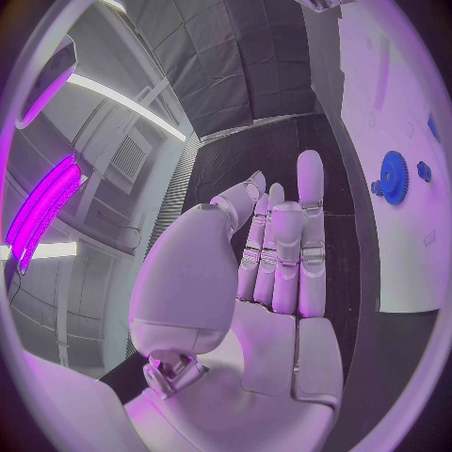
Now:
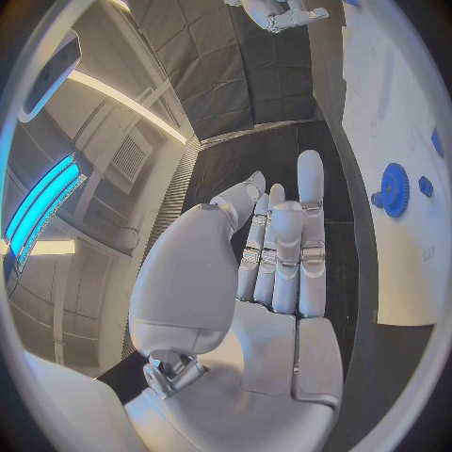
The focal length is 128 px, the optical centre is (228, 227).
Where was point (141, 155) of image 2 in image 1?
[141, 155]
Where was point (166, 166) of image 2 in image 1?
[166, 164]
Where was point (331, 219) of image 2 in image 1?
[332, 212]
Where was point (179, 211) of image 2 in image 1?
[180, 209]
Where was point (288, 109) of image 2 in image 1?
[287, 103]
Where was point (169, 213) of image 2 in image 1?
[171, 211]
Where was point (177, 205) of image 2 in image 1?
[178, 203]
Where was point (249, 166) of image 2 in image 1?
[248, 160]
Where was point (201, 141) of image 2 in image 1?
[200, 138]
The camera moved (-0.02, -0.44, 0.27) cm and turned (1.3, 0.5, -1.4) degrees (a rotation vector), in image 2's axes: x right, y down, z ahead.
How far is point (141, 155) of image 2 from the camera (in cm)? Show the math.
In image 1: (141, 155)
Lens distortion: too large to triangulate
Estimated depth ≈ 157.8 cm
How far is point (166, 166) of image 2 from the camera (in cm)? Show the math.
In image 1: (166, 164)
Lens distortion: too large to triangulate
Estimated depth ≈ 167.6 cm
